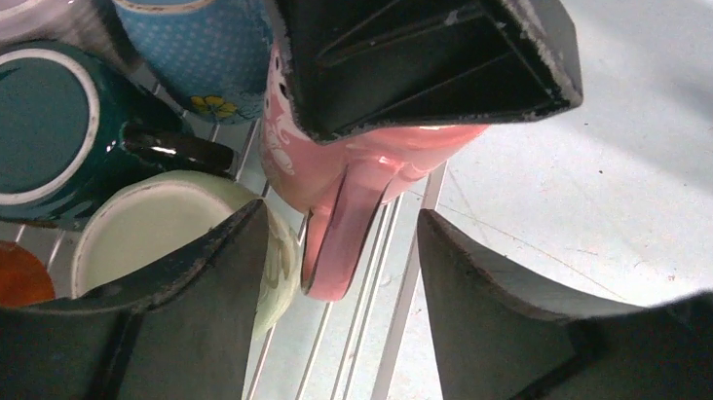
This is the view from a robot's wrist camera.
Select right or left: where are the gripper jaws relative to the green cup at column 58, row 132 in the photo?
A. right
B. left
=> A
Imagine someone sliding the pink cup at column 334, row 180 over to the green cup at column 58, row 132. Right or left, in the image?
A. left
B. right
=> A
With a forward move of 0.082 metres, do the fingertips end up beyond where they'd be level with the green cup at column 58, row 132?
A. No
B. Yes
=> B
